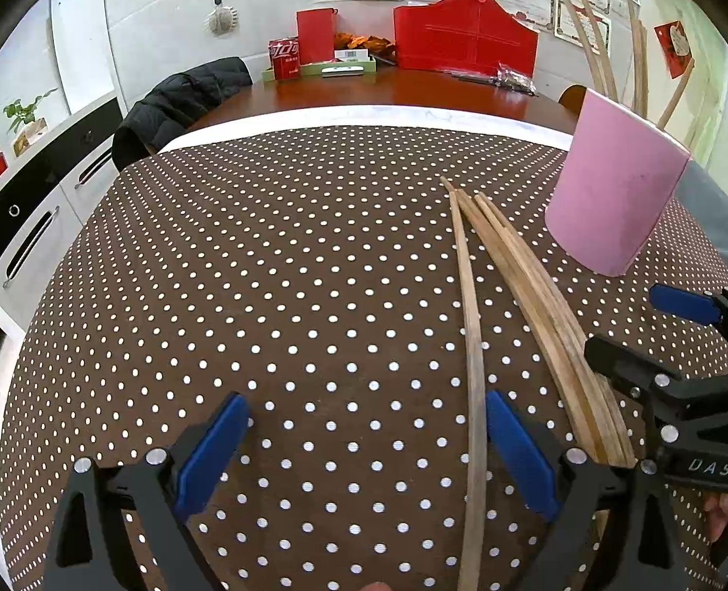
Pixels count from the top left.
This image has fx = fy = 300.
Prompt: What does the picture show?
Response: A table with a spotted cloth holds thin wooden sticks and a cup, with gripper jaws at the photo's edges and another table behind.

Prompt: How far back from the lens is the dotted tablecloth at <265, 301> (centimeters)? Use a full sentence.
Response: The range from the camera to the dotted tablecloth at <265, 301> is 14.4 centimetres.

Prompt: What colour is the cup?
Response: Pink.

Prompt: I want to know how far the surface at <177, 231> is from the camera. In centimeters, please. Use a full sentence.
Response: The estimated depth of the surface at <177, 231> from the camera is 18.5 centimetres.

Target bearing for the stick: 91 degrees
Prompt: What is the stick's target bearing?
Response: The stick's target bearing is 91 degrees.

